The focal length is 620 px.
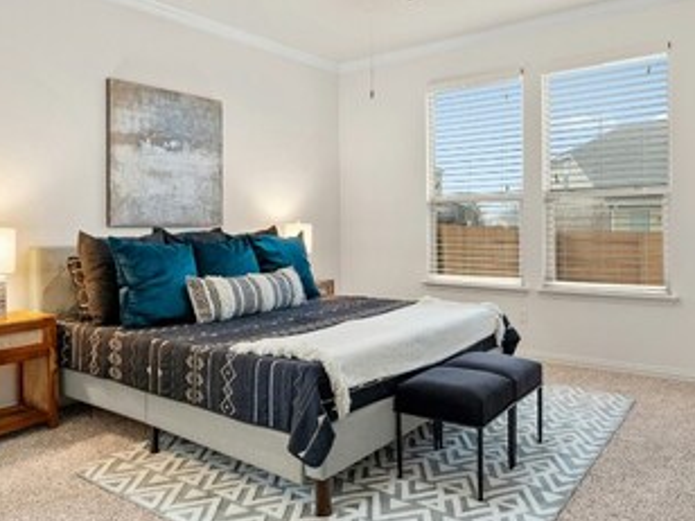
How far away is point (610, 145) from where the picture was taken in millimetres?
4687

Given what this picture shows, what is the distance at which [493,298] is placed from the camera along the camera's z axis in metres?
5.28

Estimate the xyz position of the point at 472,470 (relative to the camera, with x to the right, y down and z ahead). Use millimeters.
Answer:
(566, 953, 2951)

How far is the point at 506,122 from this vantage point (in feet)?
16.9

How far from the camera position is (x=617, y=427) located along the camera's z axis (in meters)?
3.50

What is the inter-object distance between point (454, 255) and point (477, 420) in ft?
10.1

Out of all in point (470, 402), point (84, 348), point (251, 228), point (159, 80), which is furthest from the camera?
point (251, 228)

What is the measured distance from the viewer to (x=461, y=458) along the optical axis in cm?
308

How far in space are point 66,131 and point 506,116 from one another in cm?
338

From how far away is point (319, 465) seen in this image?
2432 millimetres

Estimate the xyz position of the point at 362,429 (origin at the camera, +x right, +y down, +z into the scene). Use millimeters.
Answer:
(55, 708, 2687)

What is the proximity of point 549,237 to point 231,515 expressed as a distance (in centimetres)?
344

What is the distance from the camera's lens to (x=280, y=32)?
510 cm

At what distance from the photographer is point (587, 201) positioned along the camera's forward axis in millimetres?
4815

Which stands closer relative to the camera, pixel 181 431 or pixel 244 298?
pixel 181 431

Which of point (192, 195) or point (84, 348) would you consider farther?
point (192, 195)

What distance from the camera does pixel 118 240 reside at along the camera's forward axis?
3687 mm

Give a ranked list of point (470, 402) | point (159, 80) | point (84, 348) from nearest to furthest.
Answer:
point (470, 402) < point (84, 348) < point (159, 80)

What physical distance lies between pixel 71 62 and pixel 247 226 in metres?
1.90

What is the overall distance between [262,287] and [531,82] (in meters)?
2.75

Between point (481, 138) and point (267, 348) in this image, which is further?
point (481, 138)

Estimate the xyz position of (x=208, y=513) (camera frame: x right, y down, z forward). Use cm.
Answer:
(-56, 100, 251)

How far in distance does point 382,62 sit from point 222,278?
3071 millimetres
